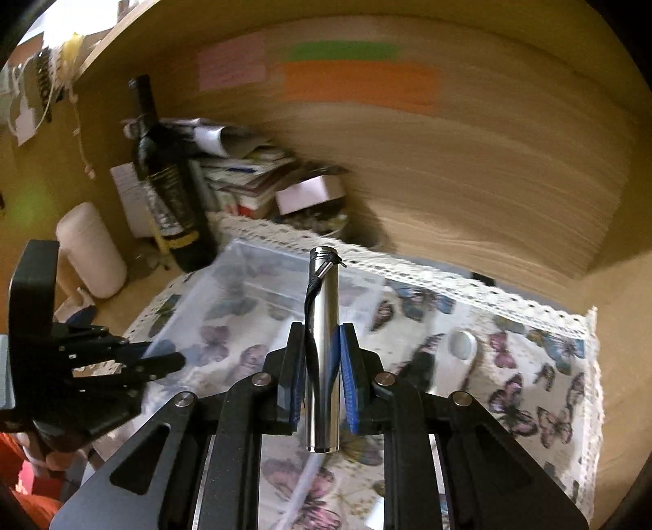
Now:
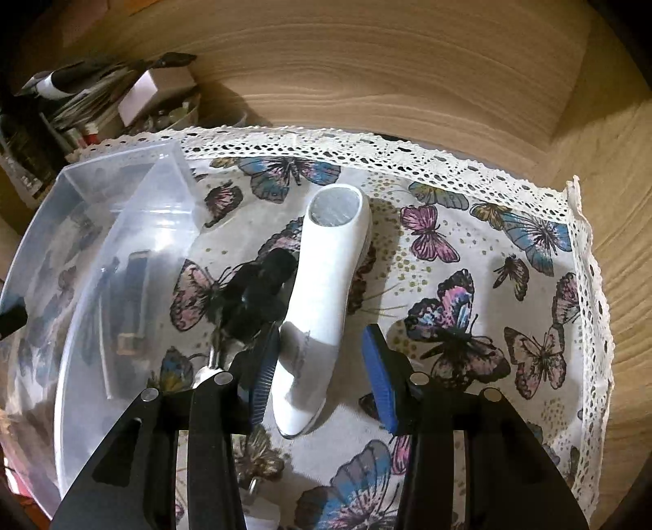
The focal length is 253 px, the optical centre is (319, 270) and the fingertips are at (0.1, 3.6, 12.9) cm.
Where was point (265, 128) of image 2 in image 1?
[409, 262]
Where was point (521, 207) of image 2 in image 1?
[556, 330]
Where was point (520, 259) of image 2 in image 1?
[551, 366]
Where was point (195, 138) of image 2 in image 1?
[356, 253]
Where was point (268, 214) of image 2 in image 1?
[413, 329]
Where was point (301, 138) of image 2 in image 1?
[433, 275]
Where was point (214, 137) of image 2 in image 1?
[371, 258]
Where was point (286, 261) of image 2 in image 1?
[426, 361]
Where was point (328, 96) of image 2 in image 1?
[443, 235]
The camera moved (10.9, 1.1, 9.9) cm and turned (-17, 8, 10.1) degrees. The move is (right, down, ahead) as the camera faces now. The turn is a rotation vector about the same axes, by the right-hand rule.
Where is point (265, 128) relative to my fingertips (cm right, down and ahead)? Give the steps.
In image 1: (409, 262)
Lens distortion: too large to triangulate
Depth ≈ 19.2 cm
Right of the camera ≈ -4.7 cm
Down from the camera ≈ -12.5 cm
From the fingertips = (right, down, depth) - fingertips = (-4.7, -12.5, 19.2) - (0.1, 3.6, 12.9) = (-4.8, -16.1, 6.3) cm
If I closed now, would that point be between the fingertips? no
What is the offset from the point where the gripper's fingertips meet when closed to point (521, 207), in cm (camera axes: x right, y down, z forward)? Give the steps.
In image 1: (556, 330)
Lens distortion: too large to triangulate
Depth ≈ 17.1 cm
Right of the camera ≈ 18.7 cm
Down from the camera ≈ -5.8 cm
From the fingertips = (right, down, depth) - fingertips = (18.7, -5.8, 17.1) - (0.1, 3.6, 12.9) = (18.6, -9.4, 4.2) cm
If I closed now, would that point be between the fingertips? no
